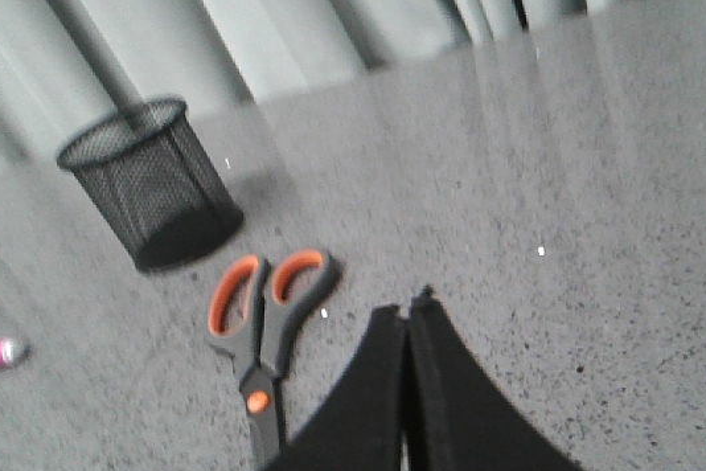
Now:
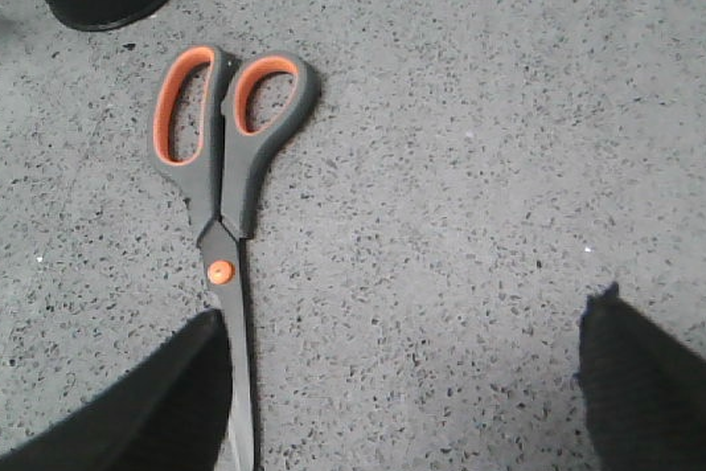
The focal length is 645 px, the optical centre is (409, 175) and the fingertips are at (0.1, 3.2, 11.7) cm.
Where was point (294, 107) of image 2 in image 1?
[319, 280]
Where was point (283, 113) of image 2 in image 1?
[311, 285]
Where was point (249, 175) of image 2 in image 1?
[283, 330]
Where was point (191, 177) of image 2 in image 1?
[236, 341]
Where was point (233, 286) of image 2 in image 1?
[269, 412]
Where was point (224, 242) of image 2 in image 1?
[262, 381]
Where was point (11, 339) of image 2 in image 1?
out of view
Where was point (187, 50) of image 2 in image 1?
[237, 262]
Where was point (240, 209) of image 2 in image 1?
[275, 354]
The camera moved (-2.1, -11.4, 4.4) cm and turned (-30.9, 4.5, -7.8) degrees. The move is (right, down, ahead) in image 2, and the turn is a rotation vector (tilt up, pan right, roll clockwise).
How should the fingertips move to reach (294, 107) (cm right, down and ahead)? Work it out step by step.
In image 1: (319, 280)
Lens distortion: small
Without the rotation = (319, 280) rotated by (30.9, -4.5, 7.8) degrees = (268, -100)
Parallax in y = -100 - 107 = -207 px
Pixels from centre = -100 - 175 = -275 px
Depth = (focal length · move down - pixels from centre · move ahead) / parallax = (645 · (-11.4) - (-275) · 4.4) / (-207) = (-7353 - (-1210)) / (-207) = -6143 / (-207) = 29.7 cm
Right of the camera = (x - centre x) · depth / focal length = (294 - 409) · 29.7 / 645 = -5.3 cm
Down from the camera = (y - centre y) · depth / focal length = (107 - 175) · 29.7 / 645 = -3.1 cm
Offset = (right, down, depth) - fingertips = (-5.3, -3.1, 29.7) - (0.1, 3.2, 11.7) = (-5.4, -6.3, 18.0) cm
Would closing now pinch that exact spot? no
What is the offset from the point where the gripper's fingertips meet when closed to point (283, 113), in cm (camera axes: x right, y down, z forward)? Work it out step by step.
In image 1: (311, 285)
Lens distortion: small
Without the rotation = (311, 285) rotated by (30.9, -4.5, 7.8) degrees = (260, -96)
Parallax in y = -96 - 113 = -209 px
Pixels from centre = -96 - 175 = -271 px
Depth = (focal length · move down - pixels from centre · move ahead) / parallax = (645 · (-11.4) - (-271) · 4.4) / (-209) = (-7353 - (-1192.4)) / (-209) = -6160.6 / (-209) = 29.5 cm
Right of the camera = (x - centre x) · depth / focal length = (283 - 409) · 29.5 / 645 = -5.8 cm
Down from the camera = (y - centre y) · depth / focal length = (113 - 175) · 29.5 / 645 = -2.8 cm
Offset = (right, down, depth) - fingertips = (-5.8, -2.8, 29.5) - (0.1, 3.2, 11.7) = (-5.9, -6.0, 17.8) cm
Would closing now pinch that exact spot? no
